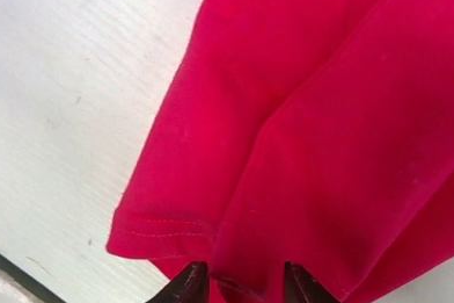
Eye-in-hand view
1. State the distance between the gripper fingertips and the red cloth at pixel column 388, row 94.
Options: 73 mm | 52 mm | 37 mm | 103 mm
73 mm
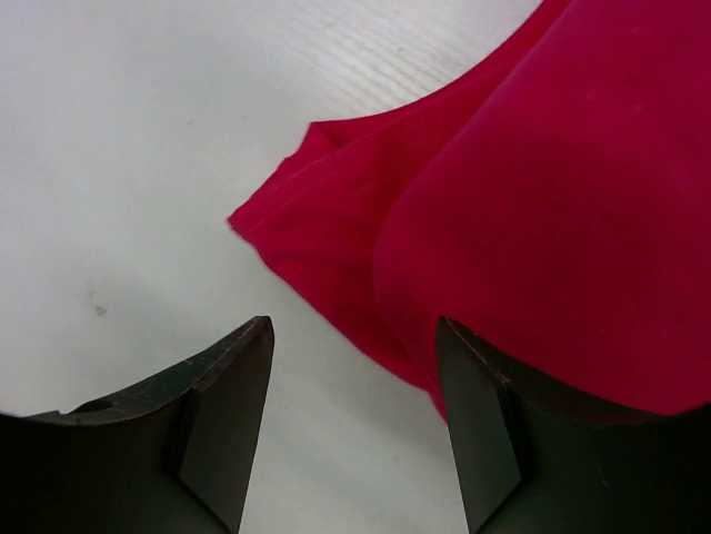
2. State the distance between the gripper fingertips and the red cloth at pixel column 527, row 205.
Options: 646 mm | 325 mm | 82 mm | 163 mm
82 mm
